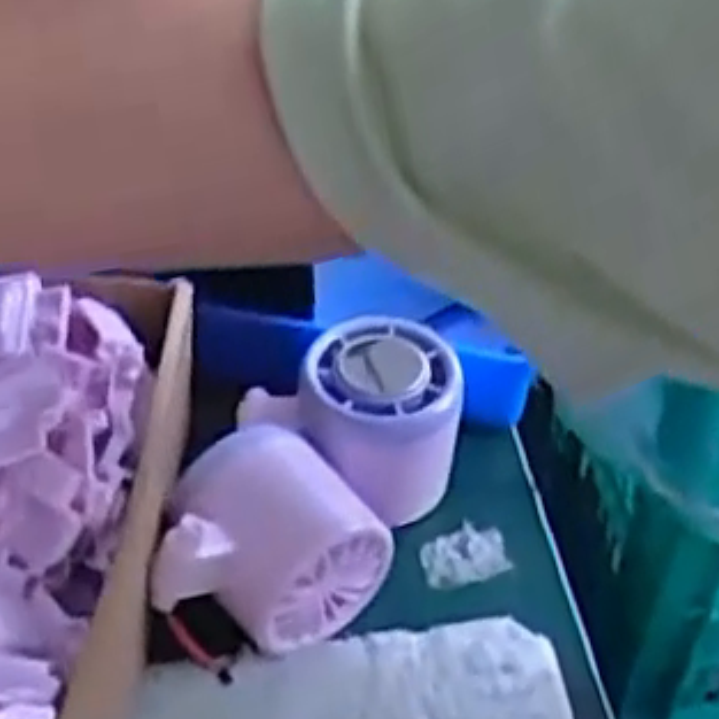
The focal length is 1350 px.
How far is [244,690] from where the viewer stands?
413 millimetres

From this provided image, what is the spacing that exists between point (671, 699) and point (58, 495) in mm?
533

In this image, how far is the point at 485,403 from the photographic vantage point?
20.12 inches

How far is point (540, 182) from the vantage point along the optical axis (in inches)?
12.06

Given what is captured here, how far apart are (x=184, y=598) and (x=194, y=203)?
118mm

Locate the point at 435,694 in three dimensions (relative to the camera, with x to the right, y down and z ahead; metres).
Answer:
(0.024, 0.105, 0.421)

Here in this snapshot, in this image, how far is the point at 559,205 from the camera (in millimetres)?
309

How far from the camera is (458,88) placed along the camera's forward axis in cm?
30.5

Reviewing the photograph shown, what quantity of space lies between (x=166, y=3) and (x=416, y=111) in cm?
7.7

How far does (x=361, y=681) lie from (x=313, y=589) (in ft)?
0.112

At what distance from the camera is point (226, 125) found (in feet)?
1.203

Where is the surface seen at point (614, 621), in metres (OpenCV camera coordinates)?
(0.142, 0.146, 0.746)

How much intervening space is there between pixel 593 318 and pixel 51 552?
0.542ft

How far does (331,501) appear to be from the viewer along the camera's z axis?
0.415m

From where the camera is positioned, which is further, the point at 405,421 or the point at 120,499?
the point at 405,421

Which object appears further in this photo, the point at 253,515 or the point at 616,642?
the point at 616,642

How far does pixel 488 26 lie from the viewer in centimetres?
29.9

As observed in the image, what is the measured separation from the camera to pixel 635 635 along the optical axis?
732 mm

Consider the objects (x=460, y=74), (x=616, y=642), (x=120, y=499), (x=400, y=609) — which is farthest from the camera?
(x=616, y=642)

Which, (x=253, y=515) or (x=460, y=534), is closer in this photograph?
(x=253, y=515)

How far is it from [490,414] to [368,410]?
0.272ft

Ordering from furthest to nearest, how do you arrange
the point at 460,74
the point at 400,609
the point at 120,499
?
the point at 400,609 → the point at 120,499 → the point at 460,74

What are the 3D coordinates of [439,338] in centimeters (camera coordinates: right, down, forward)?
(2.8, -0.7, 47.4)
